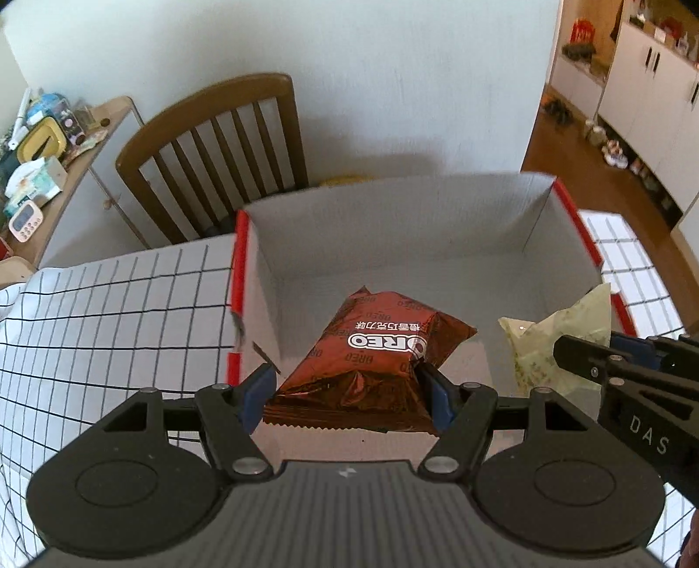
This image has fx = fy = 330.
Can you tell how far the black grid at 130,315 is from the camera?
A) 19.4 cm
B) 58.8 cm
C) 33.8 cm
C) 33.8 cm
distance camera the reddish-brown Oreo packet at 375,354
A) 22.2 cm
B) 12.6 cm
B) 12.6 cm
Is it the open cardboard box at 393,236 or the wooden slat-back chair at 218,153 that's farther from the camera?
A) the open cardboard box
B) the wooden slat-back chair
B) the wooden slat-back chair
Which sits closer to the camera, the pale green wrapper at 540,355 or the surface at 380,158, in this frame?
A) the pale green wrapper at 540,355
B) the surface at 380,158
A) the pale green wrapper at 540,355
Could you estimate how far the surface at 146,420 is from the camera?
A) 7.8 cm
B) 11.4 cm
A) 7.8 cm
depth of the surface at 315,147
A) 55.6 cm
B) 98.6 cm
B) 98.6 cm
